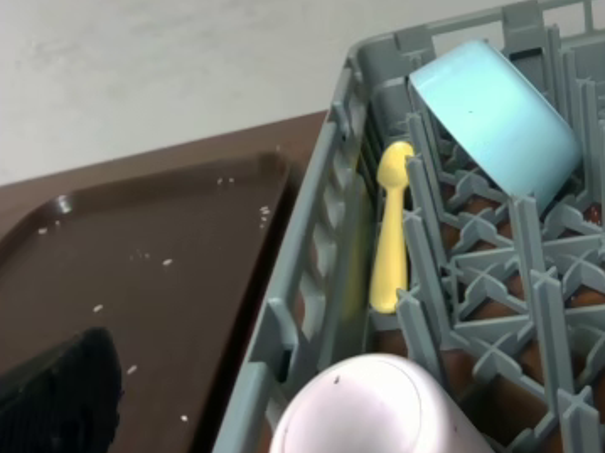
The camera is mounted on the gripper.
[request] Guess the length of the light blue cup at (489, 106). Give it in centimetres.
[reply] around 10.5 centimetres
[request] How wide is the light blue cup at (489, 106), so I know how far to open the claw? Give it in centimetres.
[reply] around 5.2 centimetres
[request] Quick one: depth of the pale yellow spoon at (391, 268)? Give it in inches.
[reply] around 13.0 inches
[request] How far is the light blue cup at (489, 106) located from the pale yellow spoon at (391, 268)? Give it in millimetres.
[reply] around 112 millimetres
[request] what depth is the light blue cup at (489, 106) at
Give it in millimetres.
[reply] around 302 millimetres
